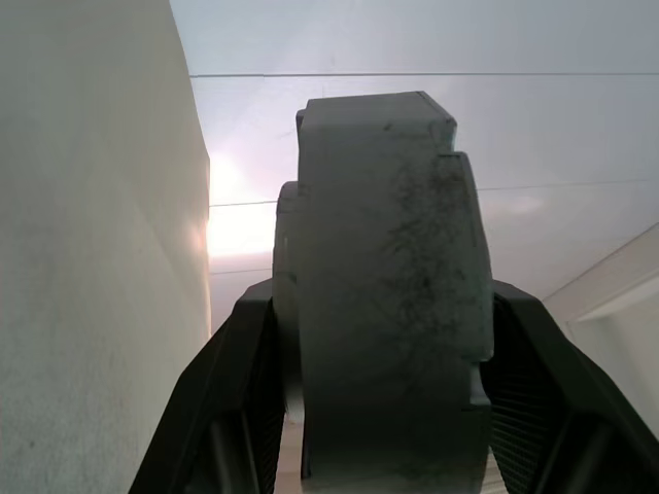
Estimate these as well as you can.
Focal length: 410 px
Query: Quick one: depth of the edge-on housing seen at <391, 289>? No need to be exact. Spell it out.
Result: seven centimetres
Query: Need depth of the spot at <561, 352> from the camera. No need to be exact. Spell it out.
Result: seven centimetres
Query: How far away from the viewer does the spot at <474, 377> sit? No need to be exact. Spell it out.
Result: seven centimetres
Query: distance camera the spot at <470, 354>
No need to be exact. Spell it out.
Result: seven centimetres
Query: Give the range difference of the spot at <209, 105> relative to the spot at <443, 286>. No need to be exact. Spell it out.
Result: sixty-four centimetres
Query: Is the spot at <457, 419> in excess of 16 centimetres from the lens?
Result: no
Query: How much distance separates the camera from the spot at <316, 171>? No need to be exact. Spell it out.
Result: eight centimetres
